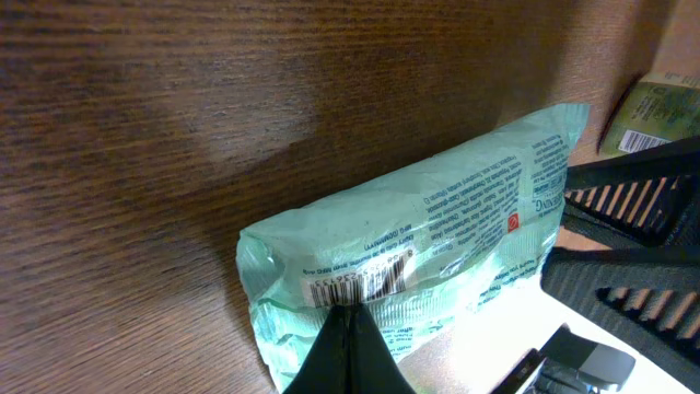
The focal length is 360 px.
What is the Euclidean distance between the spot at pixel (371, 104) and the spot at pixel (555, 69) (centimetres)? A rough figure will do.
Close to 11 cm.

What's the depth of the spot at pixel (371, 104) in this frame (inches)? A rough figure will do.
Close to 4 in.

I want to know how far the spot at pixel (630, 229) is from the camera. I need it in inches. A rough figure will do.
6 in from the camera.

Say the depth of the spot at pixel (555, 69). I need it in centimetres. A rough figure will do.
About 15 cm.

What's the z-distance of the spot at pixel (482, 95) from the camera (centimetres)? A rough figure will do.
Somewhere near 12 cm.

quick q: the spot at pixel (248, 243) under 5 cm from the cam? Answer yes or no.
no

